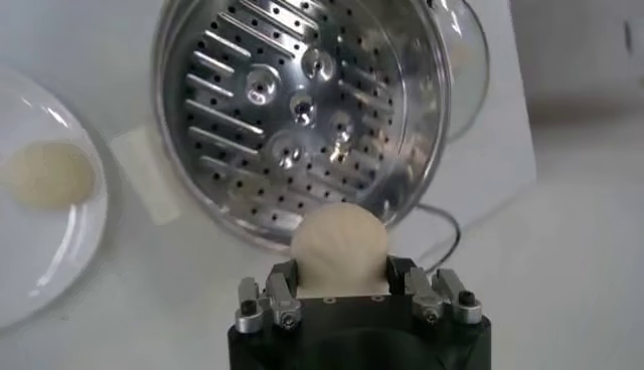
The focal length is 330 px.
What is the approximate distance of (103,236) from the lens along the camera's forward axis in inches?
17.21

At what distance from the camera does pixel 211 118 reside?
0.33 m

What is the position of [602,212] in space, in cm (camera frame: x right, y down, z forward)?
(50.0, 3.8, 59.1)

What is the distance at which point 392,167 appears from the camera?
417 mm

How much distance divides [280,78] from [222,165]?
111 mm

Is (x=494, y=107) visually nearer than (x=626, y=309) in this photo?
No

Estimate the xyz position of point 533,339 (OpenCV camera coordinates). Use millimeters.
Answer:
(258, 183, 405)

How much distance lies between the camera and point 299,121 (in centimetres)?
37.3

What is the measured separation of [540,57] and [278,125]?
2.985ft

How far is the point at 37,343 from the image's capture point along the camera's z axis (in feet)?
1.39

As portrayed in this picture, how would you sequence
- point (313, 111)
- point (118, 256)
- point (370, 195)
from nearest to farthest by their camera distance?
1. point (313, 111)
2. point (370, 195)
3. point (118, 256)

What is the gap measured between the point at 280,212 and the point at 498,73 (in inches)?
22.35

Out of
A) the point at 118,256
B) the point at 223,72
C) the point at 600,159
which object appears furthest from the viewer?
the point at 600,159

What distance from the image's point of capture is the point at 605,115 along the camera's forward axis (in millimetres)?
955

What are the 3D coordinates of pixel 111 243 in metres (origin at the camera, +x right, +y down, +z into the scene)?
(-0.288, 0.071, 0.443)

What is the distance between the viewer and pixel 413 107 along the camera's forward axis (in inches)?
16.33

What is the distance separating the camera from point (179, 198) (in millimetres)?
290

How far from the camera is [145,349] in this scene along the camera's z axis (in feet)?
1.58

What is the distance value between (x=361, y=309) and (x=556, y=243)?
1.801 feet

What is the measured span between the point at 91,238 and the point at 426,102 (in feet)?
1.47

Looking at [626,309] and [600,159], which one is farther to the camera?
[600,159]

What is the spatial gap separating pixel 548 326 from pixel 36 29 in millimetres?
719

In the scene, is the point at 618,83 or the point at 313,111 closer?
the point at 313,111
